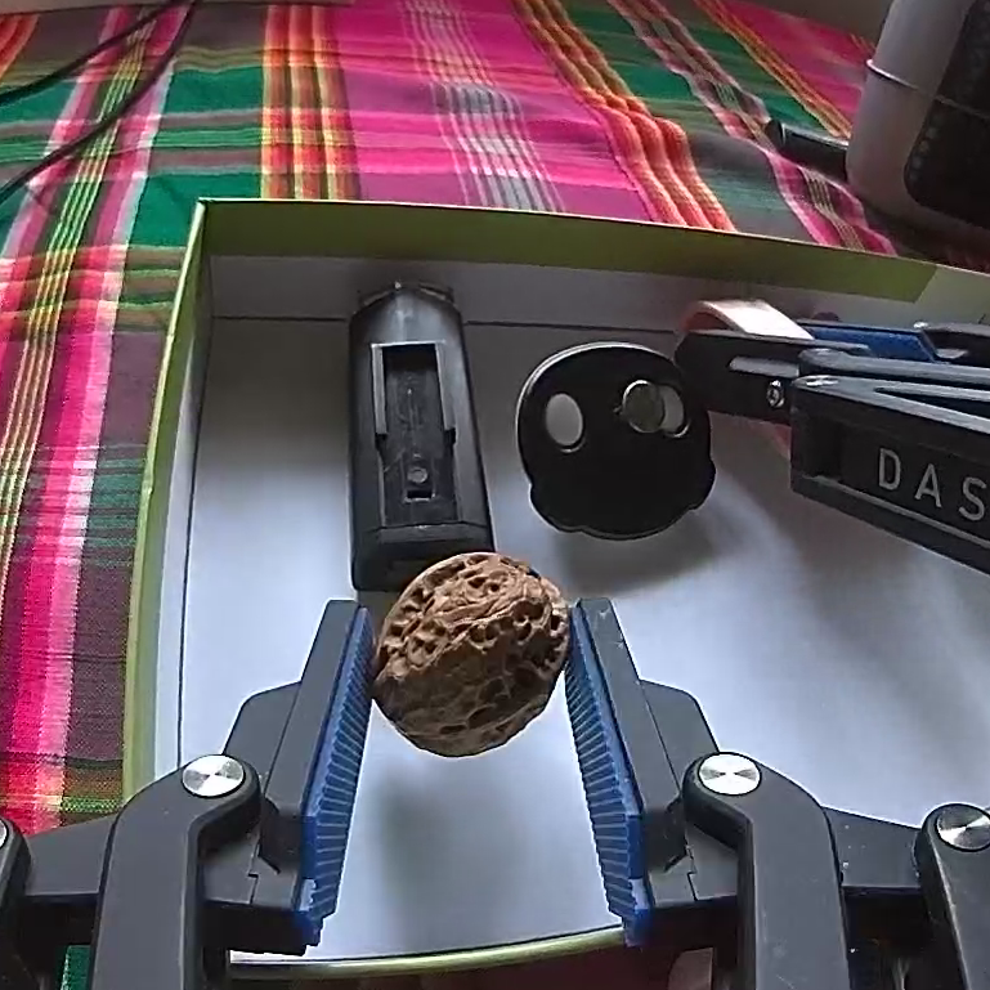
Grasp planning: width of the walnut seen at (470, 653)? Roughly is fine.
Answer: 3 cm.
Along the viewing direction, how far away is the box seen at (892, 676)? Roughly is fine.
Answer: 15 cm.
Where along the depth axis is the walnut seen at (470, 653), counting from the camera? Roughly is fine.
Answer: 11 cm.
